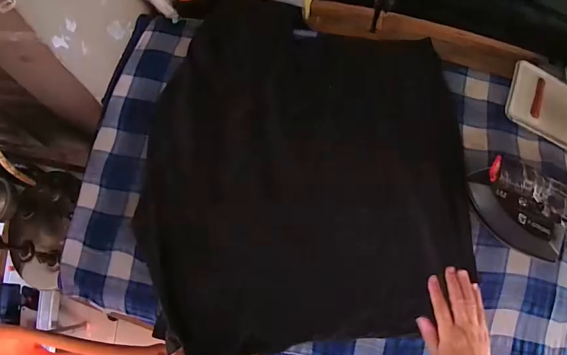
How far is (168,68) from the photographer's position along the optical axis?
2.236 feet

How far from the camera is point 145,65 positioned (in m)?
0.684

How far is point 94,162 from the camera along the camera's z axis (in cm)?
64.3

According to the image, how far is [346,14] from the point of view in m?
0.736

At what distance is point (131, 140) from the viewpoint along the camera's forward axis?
0.650 meters

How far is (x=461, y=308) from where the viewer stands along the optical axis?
0.473 m

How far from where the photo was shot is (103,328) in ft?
4.280

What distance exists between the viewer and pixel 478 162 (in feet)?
1.968

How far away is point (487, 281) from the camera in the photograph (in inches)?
21.34

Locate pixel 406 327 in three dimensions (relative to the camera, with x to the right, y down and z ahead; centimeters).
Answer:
(17.1, 21.2, 52.9)
